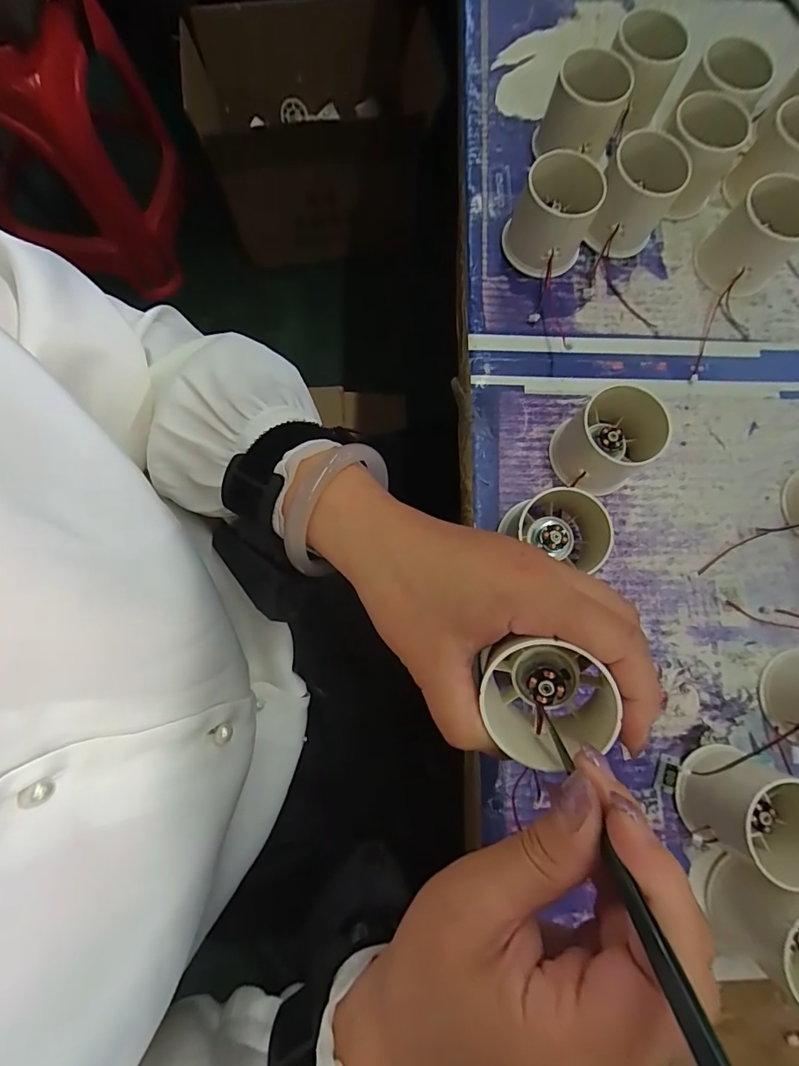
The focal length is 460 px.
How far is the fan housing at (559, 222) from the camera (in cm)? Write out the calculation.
Edges: (578, 153), (525, 275)
Real span: about 9.2 cm
Span in pixels = sqrt((578 - 525)^2 + (275 - 153)^2) = 133 px
Distance from the camera = focal length * real span / span in pixels = 460 * 9.2 / 133 = 31.8 cm
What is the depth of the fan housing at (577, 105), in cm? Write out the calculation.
Edges: (622, 57), (535, 157)
Real span: about 9.6 cm
Span in pixels = sqrt((622 - 535)^2 + (157 - 57)^2) = 133 px
Distance from the camera = focal length * real span / span in pixels = 460 * 9.6 / 133 = 33.2 cm
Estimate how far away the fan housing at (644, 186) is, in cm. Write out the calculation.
Edges: (669, 135), (608, 257)
Real span: about 9.5 cm
Span in pixels = sqrt((669 - 608)^2 + (257 - 135)^2) = 136 px
Distance from the camera = focal length * real span / span in pixels = 460 * 9.5 / 136 = 32.1 cm
